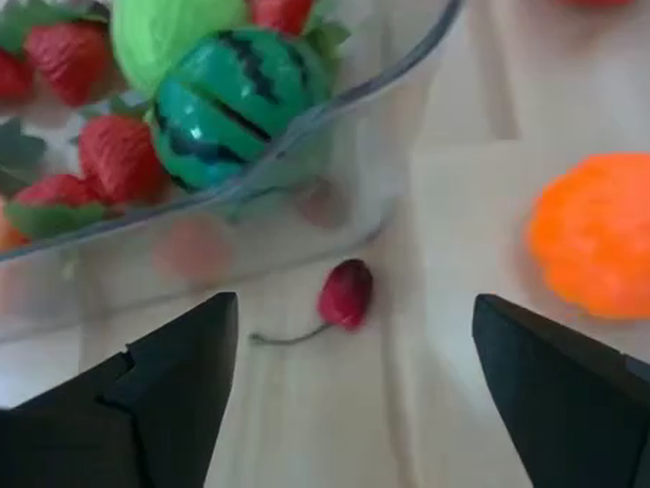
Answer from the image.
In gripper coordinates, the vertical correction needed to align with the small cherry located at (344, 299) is 0.021 m down.
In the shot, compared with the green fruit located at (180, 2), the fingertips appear lower.
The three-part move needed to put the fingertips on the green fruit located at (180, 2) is 0.060 m to the left, 0.076 m up and 0.095 m forward.
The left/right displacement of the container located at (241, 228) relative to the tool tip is 0.039 m to the left.
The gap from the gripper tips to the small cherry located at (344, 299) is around 0.050 m.
